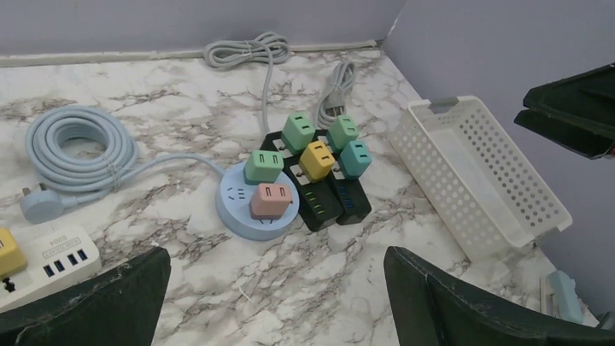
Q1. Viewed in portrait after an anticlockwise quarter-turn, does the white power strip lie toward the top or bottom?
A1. bottom

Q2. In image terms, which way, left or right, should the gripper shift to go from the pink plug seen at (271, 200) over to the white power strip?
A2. left

